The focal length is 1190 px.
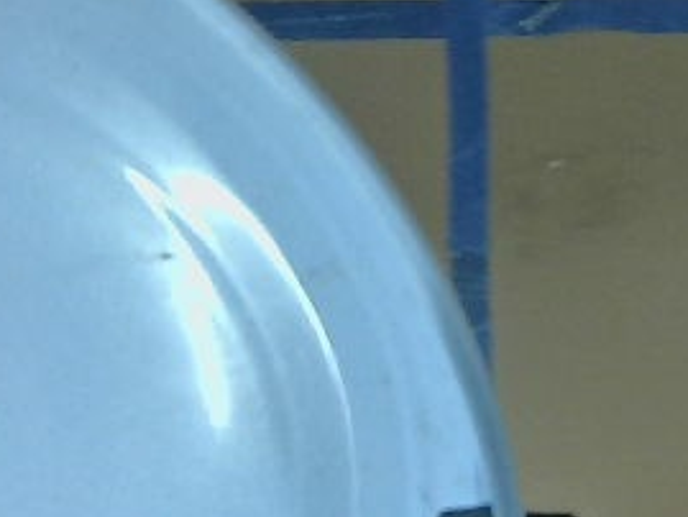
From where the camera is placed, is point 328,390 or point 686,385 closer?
point 328,390

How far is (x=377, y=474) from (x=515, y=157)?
14.0 cm

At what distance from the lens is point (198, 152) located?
0.531ft

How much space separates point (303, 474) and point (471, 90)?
14.0 centimetres

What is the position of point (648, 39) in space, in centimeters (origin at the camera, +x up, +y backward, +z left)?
(5.3, -28.0, -7.3)

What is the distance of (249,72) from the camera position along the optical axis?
6.04 inches

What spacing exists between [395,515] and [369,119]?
14.4 cm

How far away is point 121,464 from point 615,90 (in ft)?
0.524

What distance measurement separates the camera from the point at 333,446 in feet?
0.576

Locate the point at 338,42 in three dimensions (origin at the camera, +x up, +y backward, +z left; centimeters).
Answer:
(5.4, -29.2, 0.1)

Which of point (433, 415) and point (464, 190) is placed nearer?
point (433, 415)

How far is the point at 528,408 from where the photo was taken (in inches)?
12.65

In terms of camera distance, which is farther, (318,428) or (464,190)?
(464,190)

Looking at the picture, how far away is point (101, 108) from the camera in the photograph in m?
0.163

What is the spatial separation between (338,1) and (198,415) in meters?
0.141

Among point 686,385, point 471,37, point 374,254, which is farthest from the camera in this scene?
point 686,385

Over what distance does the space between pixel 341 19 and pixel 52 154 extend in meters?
0.136

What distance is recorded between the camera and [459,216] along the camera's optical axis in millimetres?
304

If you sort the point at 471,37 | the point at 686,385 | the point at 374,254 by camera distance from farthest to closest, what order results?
the point at 686,385, the point at 471,37, the point at 374,254

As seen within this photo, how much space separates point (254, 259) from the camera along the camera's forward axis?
16.8cm

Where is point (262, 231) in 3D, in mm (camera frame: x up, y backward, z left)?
(4, -165, 11)

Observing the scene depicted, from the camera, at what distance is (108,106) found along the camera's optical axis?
0.162 metres

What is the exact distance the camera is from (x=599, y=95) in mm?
287
